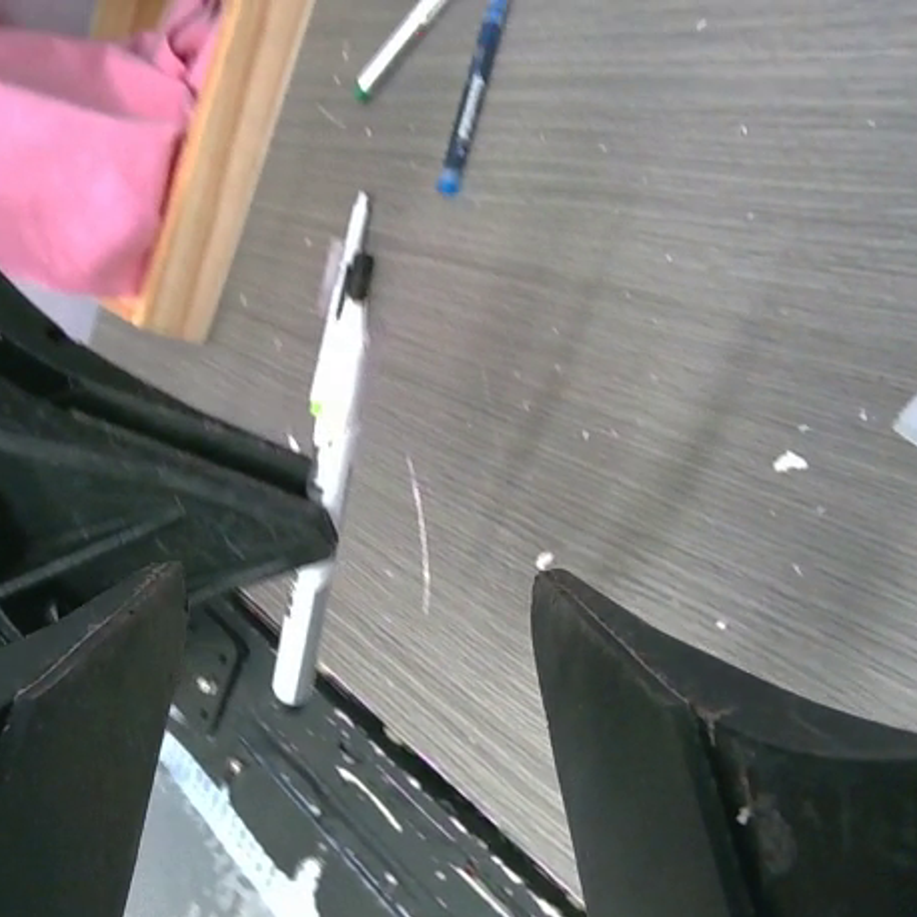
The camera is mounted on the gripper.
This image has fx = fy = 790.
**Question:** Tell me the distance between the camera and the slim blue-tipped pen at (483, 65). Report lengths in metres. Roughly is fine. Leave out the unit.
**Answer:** 0.39

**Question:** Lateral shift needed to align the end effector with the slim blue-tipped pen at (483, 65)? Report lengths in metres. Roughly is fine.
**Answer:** right 0.06

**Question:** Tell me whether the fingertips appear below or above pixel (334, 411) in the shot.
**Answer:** below

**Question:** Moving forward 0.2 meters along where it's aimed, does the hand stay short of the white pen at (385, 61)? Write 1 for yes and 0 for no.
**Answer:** 1

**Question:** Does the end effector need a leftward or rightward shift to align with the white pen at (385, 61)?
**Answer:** right

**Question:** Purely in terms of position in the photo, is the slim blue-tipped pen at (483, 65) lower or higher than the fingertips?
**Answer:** higher

